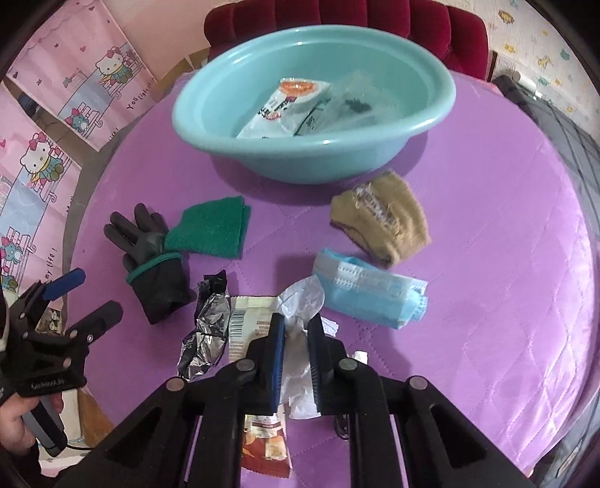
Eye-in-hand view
1. Give me the depth of the point at column 453, row 390. [centimeters] Leave out the unit.
13
2. Give me the depth of the point at column 309, row 437. [centimeters] Leave out the unit.
15
3. Give me the depth of the point at column 221, row 71. [centimeters] Leave out the unit.
20
4. Give me the depth of the point at column 235, row 394. [centimeters] Leave out the unit.
6
5. Give me the depth of the point at column 473, row 294. [centimeters] Leave out the unit.
15
6. Give me the depth of the point at column 208, row 275. [centimeters] Leave out the unit.
18
7. How far is the point at column 323, row 345 from where the picture was taken in centimeters? Leave out the unit.
9
8. Find the real distance, not the image one, between the point at column 208, row 275 and the point at column 453, row 390. [centimeters] Leave out the unit.
23
